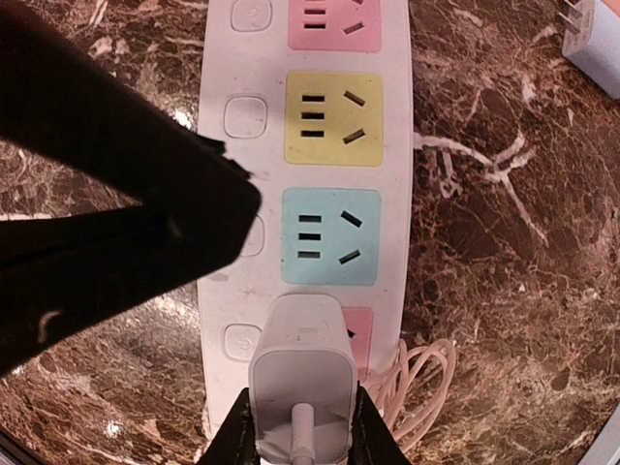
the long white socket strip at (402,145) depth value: 10.8 cm
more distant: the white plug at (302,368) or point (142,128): the white plug at (302,368)
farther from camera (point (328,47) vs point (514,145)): point (514,145)
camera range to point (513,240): 13.9 cm
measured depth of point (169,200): 4.1 cm
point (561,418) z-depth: 15.0 cm
